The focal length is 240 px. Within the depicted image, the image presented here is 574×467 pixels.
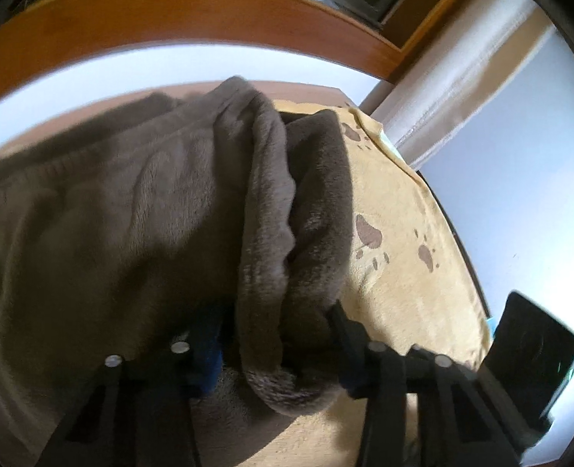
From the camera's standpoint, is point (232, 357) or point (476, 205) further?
point (476, 205)

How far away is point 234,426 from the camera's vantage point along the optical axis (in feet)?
0.31

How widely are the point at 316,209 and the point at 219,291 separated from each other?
7.8 cm

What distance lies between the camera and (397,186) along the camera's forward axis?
34.8cm

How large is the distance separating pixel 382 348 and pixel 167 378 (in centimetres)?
7.9

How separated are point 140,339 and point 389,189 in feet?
1.16

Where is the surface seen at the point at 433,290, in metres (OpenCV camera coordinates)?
(0.206, 0.077, 0.276)

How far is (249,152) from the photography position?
18.6 cm

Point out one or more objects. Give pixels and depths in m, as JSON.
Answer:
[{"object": "grey-brown fleece garment", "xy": [129, 218], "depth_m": 0.130}, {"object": "tan blanket", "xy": [416, 249], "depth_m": 0.294}, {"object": "curtain", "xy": [446, 85], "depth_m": 0.400}]

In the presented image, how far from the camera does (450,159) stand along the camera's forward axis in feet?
4.66

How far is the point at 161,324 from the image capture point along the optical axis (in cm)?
11.2

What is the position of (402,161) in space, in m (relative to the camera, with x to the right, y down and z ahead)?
(0.215, -0.136, 0.386)

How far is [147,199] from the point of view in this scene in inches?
5.50

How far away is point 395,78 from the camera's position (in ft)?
1.57

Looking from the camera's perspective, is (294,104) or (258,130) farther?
(294,104)

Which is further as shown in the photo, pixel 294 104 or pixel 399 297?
pixel 294 104

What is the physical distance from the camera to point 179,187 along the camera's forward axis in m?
0.15
